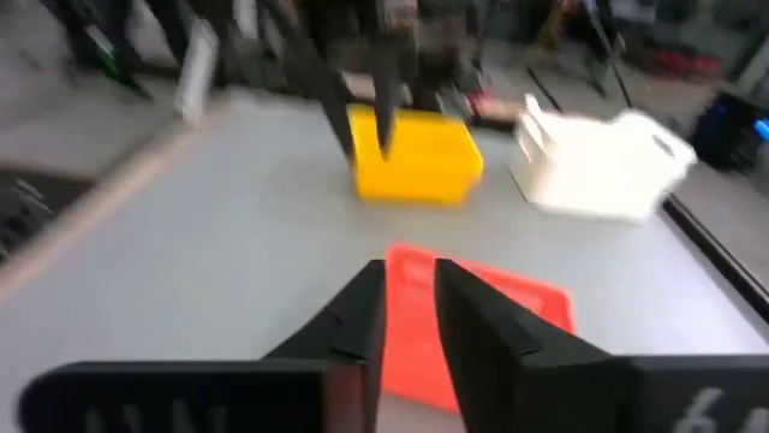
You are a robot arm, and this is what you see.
the orange basket at <415, 371> offset above or below gripper aim (wrist camera) (metres; positive means up): -0.149
L/R of the yellow basket at <430, 168> w.r.t. gripper: right
the yellow basket at <430, 168> offset from the fingertips along pointing direction (metres): 0.340
